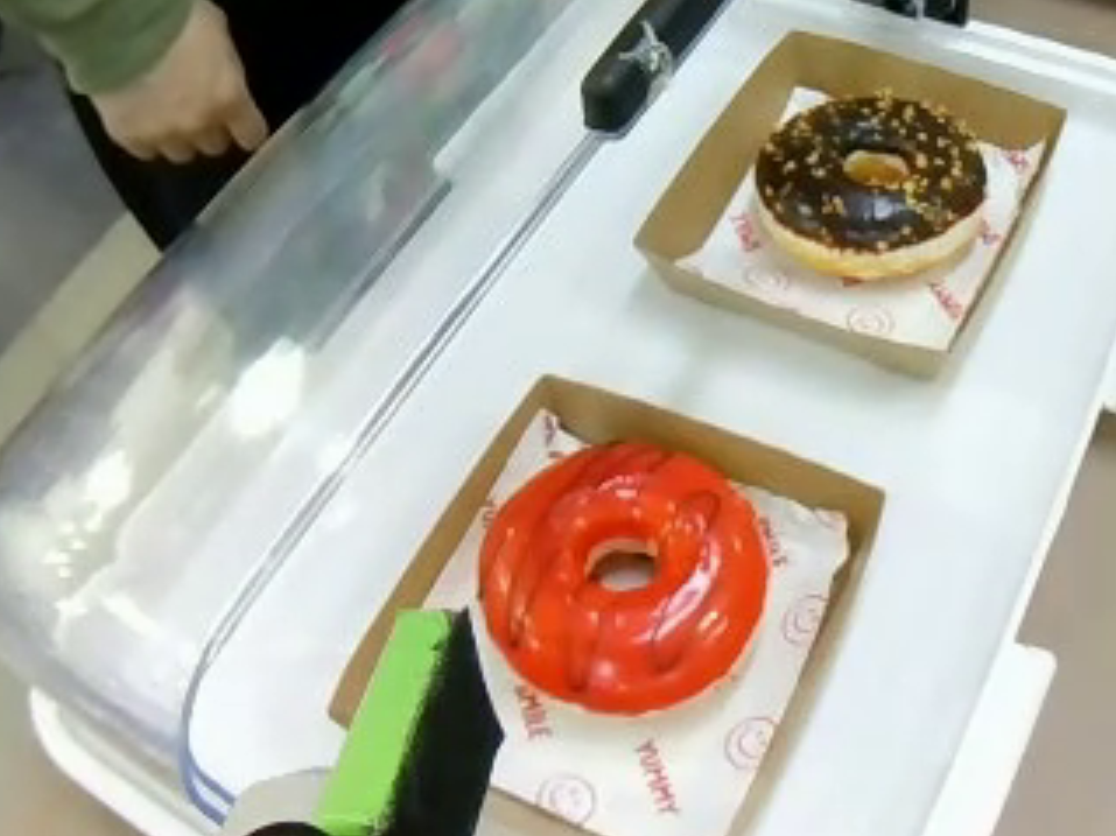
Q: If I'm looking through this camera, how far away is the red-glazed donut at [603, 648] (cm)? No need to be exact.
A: 36 cm.
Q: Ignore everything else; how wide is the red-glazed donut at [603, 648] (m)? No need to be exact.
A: 0.09 m.
